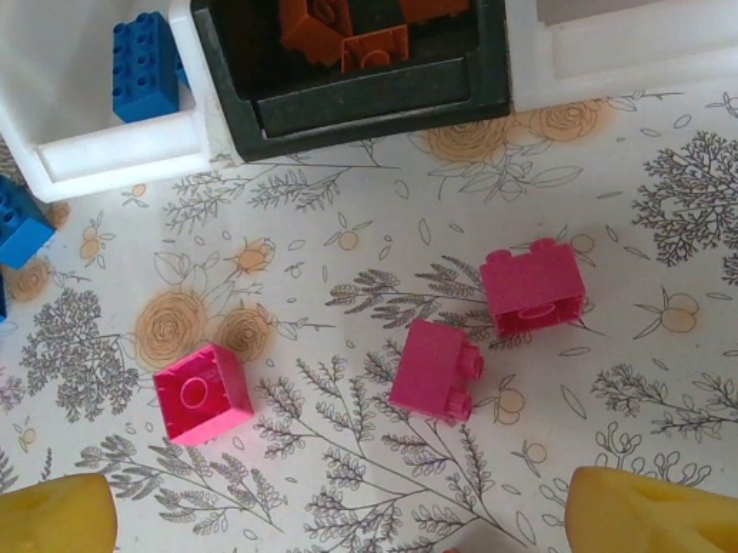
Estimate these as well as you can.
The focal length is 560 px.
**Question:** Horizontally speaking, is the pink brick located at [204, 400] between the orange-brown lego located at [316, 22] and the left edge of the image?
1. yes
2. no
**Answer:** 1.

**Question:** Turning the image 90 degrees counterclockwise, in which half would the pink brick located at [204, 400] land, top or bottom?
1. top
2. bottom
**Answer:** 2.

